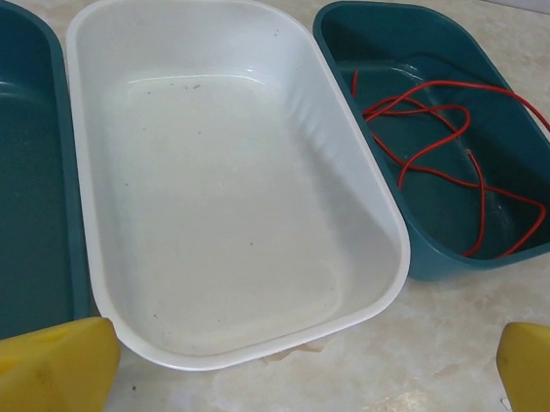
**To get the teal bin at (401, 46) out of the picture by the shortest sideways route, do I slide it right or left?**
Right.

**After a horizontal flip (left swapped with right), which half of the image would the part of the teal bin at (401, 46) be in, right or left?**
Left.

